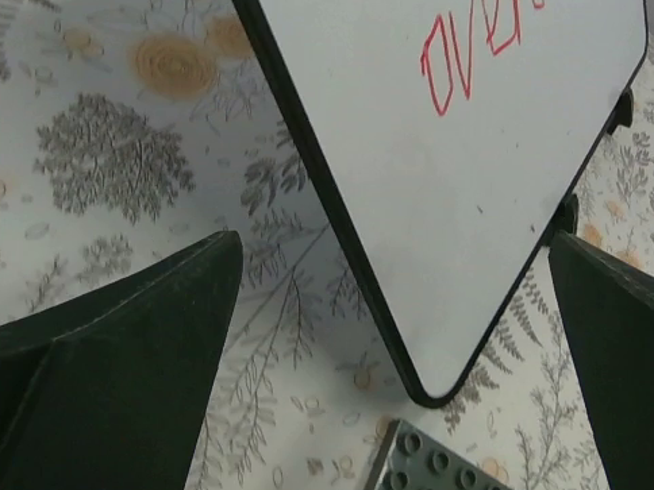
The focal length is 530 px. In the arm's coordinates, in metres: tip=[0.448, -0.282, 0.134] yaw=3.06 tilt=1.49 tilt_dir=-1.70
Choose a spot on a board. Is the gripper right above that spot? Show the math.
Board: at (441, 7)
Going straight down, the gripper lands at: (270, 344)
Error right in the image ~ 0.015 m
Error up in the image ~ 0.109 m
Image right, in the arm's axes = (cos(yaw), sin(yaw)) = (cos(3.06), sin(3.06)) = (-0.997, 0.082)
Image up, in the arm's axes = (-sin(yaw), cos(yaw)) = (-0.082, -0.997)
Move = error right * image right + error up * image up = 0.015 * (-0.997, 0.082) + 0.109 * (-0.082, -0.997) = (-0.024, -0.107) m
Goal = tip + move = (0.448, -0.282) + (-0.024, -0.107) = (0.424, -0.389) m
Length of the move = sqrt((-0.024)**2 + (-0.107)**2) = 0.110 m
Lined up (within 0.02 m)? 0.110 >= 0.02, so no
